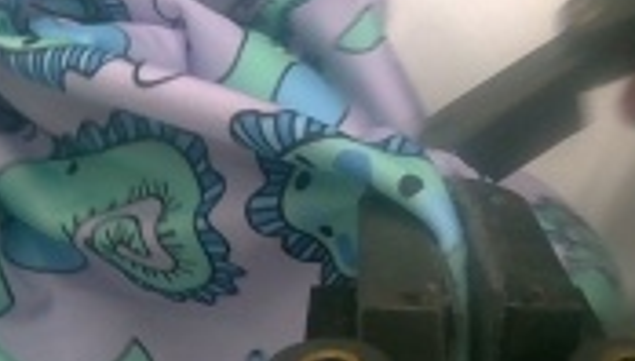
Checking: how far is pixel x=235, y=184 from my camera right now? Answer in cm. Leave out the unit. 12.9
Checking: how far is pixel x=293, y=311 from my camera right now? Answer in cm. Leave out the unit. 14.2
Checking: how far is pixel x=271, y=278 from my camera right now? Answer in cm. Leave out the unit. 13.9
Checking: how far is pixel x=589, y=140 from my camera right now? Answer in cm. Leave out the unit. 23.8
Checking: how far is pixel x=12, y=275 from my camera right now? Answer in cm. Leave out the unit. 15.7
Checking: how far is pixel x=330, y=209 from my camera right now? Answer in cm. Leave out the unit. 12.3
